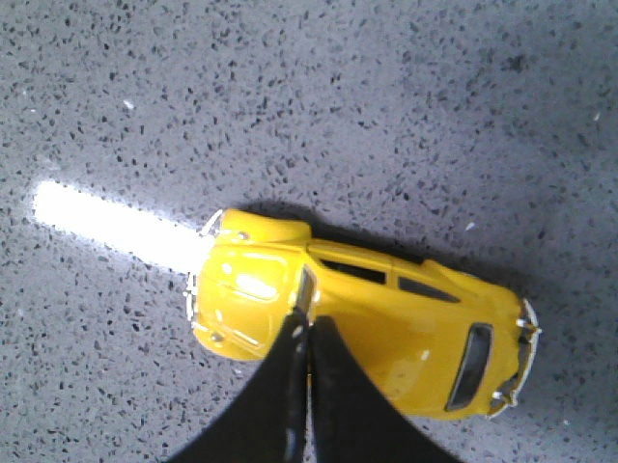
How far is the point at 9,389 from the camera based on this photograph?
0.606ft

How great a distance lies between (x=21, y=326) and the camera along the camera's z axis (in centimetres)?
18.2

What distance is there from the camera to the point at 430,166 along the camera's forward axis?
0.16m

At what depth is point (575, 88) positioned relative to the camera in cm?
15.7

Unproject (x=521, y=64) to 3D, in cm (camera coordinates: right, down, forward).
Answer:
(6.9, -5.2, 15.8)

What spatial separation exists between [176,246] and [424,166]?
9.4 cm

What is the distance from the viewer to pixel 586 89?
15.6 cm

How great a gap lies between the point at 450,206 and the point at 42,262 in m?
0.15

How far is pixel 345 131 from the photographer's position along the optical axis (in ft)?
0.54

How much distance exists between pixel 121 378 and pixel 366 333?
4.13 inches

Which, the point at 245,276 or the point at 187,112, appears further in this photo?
the point at 187,112

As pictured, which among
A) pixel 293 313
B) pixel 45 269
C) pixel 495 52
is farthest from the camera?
pixel 45 269

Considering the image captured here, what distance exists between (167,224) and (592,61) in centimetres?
15.5

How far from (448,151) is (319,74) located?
5.2 centimetres

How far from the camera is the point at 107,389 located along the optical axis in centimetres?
18.1

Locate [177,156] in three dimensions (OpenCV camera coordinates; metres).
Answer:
(-0.049, -0.023, 0.171)

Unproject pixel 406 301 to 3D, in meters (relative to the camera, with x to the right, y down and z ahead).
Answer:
(0.026, 0.022, 0.132)

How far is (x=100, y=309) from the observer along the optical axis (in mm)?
179

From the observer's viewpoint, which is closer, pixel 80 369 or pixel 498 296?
pixel 498 296

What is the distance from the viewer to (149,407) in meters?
0.18

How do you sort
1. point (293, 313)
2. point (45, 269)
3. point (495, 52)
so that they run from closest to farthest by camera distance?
point (293, 313), point (495, 52), point (45, 269)

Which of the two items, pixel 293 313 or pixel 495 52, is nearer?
pixel 293 313

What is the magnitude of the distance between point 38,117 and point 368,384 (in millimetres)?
158
